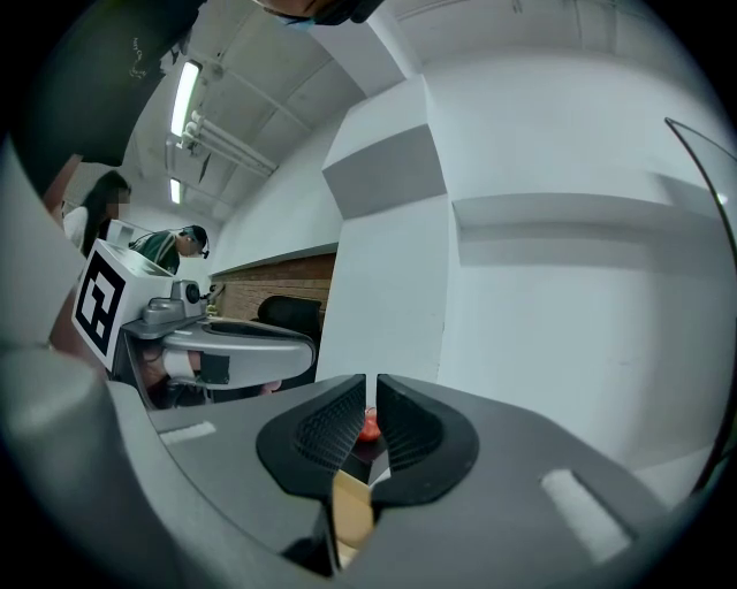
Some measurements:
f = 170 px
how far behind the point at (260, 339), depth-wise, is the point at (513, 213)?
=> Roughly 319 mm.
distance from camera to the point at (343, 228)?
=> Roughly 649 mm.
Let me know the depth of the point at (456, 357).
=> Roughly 498 mm.
